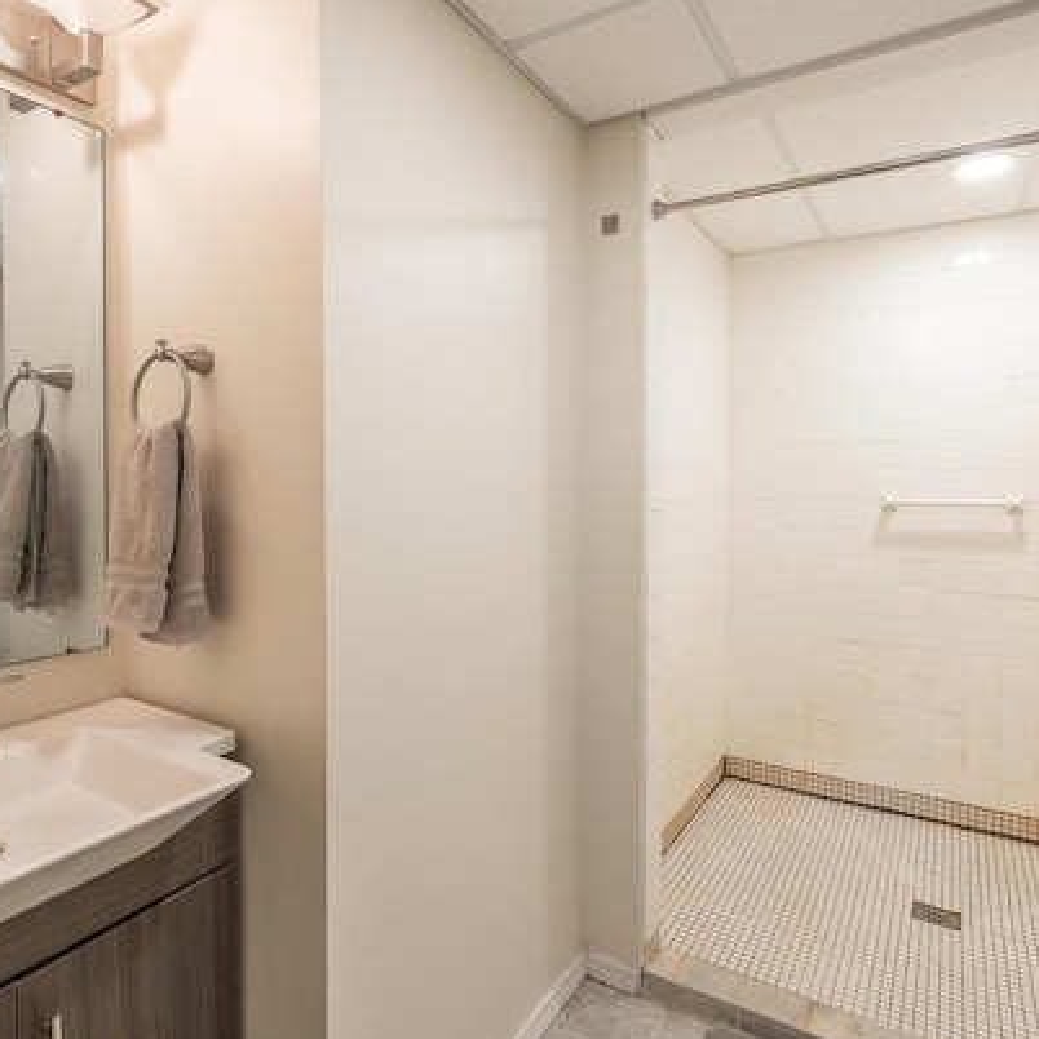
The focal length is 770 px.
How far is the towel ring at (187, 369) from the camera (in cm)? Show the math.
Endpoints: (134, 373), (211, 373)
Physical span ≈ 13.9 cm
Span in pixels = 211 − 134 = 77 px
Depth = focal length × physical span / span in pixels = 770 × 13.9 / 77 = 139.0 cm
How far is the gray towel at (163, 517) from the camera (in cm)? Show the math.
Endpoints: (161, 423), (159, 643)
Physical span ≈ 37.7 cm
Span in pixels = √((161 − 159)² + (643 − 423)²) = 220 px
Depth = focal length × physical span / span in pixels = 770 × 37.7 / 220 = 132.0 cm
